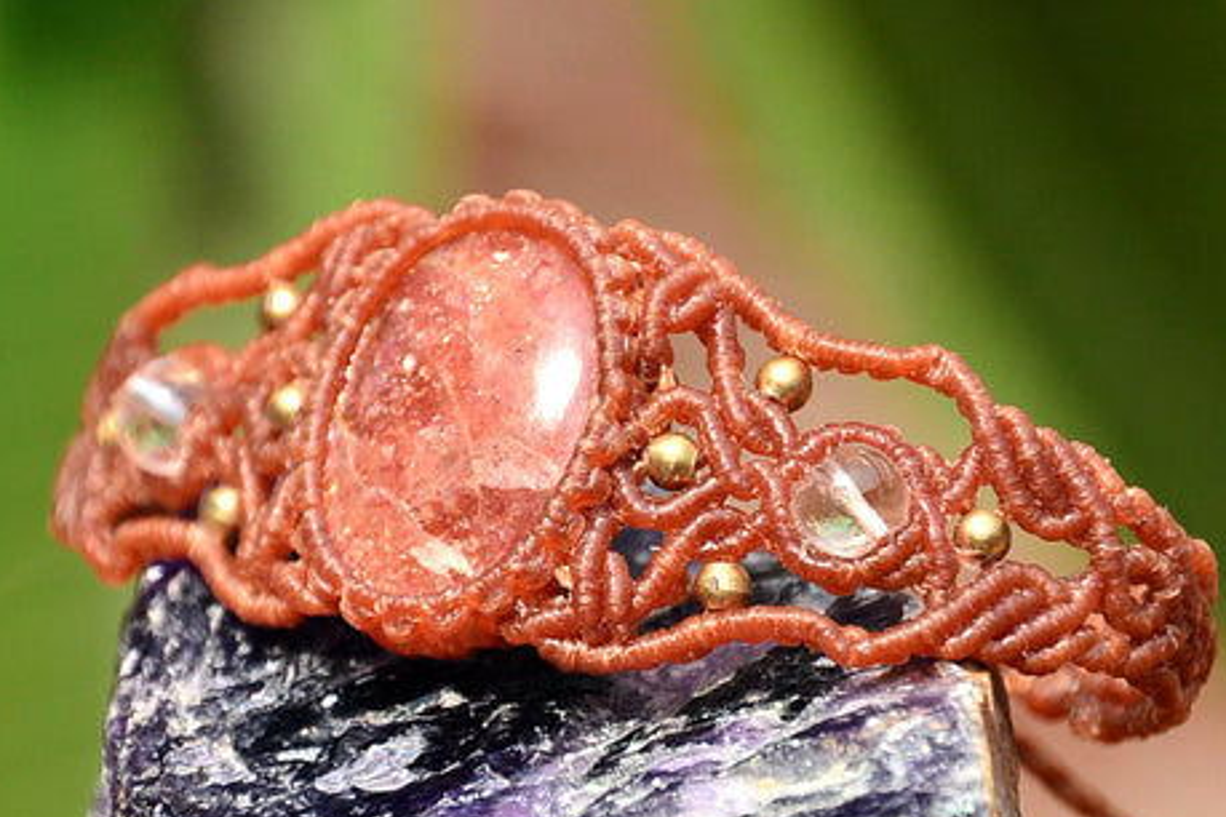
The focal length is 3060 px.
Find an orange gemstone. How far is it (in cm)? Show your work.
Pixel: (460, 412)
Edge pixels: (377, 591), (540, 236)
Span in pixels = sqrt((540 - 377)^2 + (591 - 236)^2) = 391 px
True span: about 2.1 cm
Distance from the camera = focal length * true span / span in pixels = 3060 * 2.1 / 391 = 16.4 cm
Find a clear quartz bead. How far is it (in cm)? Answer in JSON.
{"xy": [850, 500], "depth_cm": 15.6}
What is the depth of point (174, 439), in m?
0.177
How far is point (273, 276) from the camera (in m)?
0.177
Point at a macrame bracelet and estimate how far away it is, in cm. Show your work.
Pixel: (591, 433)
Edge pixels: (94, 377), (1208, 578)
Span in pixels = sqrt((1208 - 94)^2 + (578 - 377)^2) = 1132 px
True span: about 6.0 cm
Distance from the camera = focal length * true span / span in pixels = 3060 * 6.0 / 1132 = 16.2 cm
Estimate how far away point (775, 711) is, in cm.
15.5
